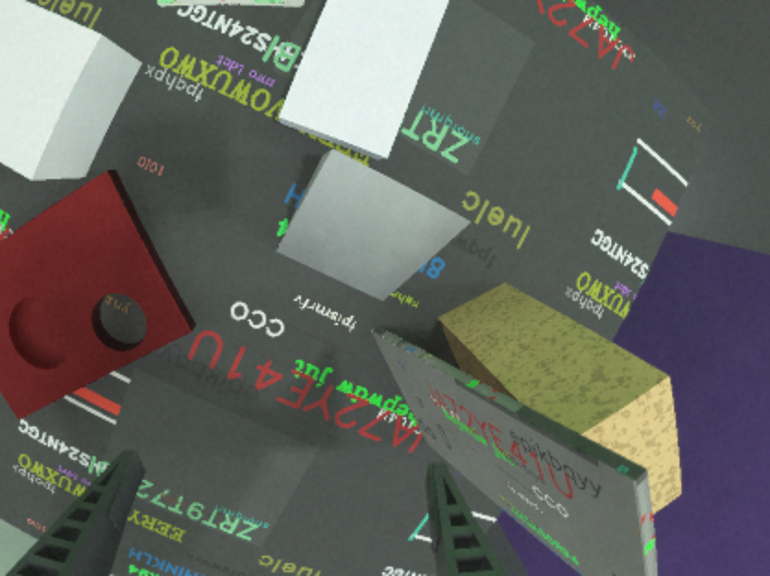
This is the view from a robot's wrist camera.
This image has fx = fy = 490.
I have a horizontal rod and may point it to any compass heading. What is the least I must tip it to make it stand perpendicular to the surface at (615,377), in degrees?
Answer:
0 deg
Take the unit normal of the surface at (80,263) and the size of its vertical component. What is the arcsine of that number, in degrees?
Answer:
90 deg
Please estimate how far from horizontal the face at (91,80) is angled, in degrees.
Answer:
90 deg
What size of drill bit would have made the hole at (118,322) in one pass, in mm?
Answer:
35 mm
